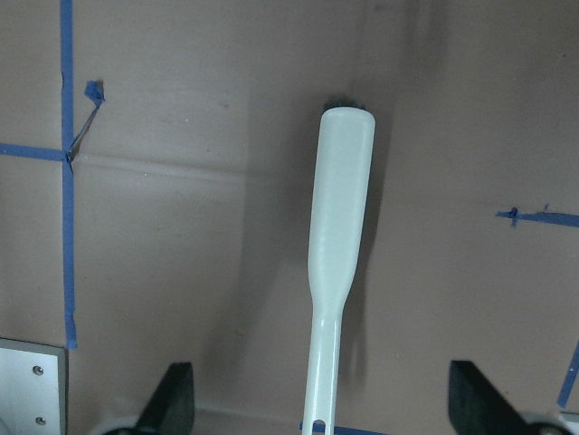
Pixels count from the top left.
What's the left-right and up-down distance between where the gripper is pointing and the white brush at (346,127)?
[A] left: 2.4 cm; up: 10.5 cm
[B] right: 2.4 cm; up: 10.5 cm
[C] left: 2.4 cm; down: 10.5 cm
[D] right: 2.4 cm; down: 10.5 cm
Answer: B
Estimate depth: the white brush.
[A] 28.8 cm
[B] 56.9 cm
[C] 40.5 cm
Answer: A
